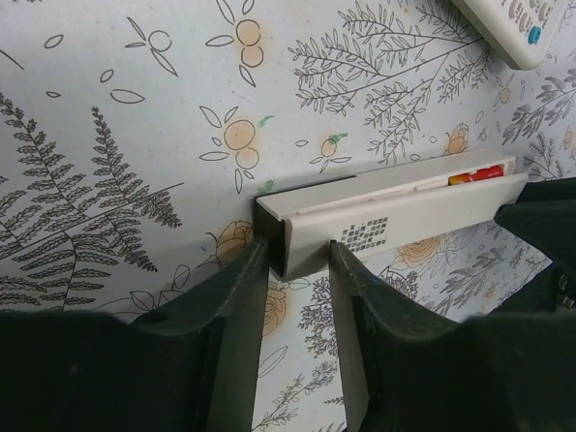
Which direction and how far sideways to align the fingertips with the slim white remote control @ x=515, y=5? Maybe 3.9 in to the right.
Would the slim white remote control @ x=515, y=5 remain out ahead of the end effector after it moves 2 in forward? yes
